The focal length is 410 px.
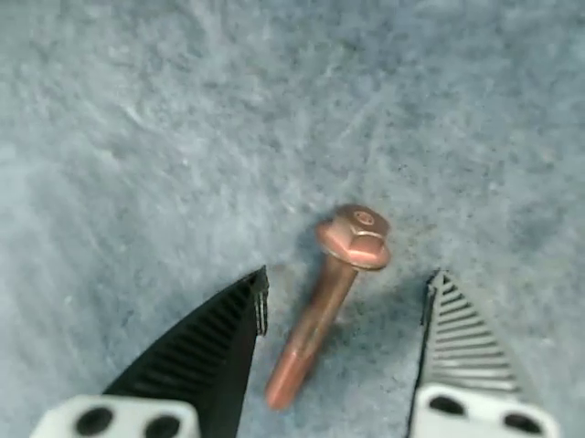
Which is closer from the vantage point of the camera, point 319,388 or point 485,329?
point 485,329

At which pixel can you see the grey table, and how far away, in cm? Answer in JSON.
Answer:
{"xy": [138, 138], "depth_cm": 11.0}

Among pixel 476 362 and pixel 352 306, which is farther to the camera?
pixel 352 306

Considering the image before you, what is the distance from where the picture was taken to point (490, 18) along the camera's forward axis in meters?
0.092

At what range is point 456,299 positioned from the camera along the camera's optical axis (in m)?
0.102

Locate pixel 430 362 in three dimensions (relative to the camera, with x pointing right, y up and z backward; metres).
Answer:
(0.029, -0.030, -0.086)

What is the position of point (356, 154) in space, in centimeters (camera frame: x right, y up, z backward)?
(1.6, 1.7, -10.6)

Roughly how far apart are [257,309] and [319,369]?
0.106ft

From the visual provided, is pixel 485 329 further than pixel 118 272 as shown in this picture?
No

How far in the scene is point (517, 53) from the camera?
3.70 inches

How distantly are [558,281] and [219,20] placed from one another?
4.39 inches

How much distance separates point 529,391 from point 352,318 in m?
0.053

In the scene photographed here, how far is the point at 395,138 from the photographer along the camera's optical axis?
0.104 meters

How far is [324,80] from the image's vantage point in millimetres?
100

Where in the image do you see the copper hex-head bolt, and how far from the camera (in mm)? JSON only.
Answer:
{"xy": [319, 318], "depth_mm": 118}

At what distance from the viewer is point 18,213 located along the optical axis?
0.123m

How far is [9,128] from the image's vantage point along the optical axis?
113 mm

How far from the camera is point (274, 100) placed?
103mm

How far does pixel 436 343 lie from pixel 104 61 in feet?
0.340
